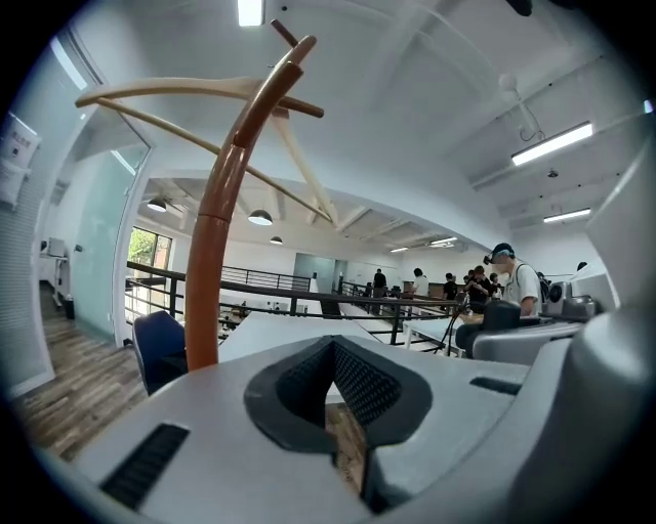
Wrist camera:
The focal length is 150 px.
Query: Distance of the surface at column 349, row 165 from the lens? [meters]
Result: 1.82 meters
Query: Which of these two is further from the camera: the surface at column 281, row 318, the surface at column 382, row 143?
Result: the surface at column 382, row 143
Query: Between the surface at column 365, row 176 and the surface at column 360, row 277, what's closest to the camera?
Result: the surface at column 365, row 176
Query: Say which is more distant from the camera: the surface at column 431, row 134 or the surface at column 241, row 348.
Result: the surface at column 431, row 134
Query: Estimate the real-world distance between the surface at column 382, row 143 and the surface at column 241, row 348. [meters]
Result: 2.92 meters
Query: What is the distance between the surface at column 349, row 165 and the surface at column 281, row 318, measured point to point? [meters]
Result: 1.96 meters
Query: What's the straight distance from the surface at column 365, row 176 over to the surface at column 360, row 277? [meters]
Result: 4.61 meters
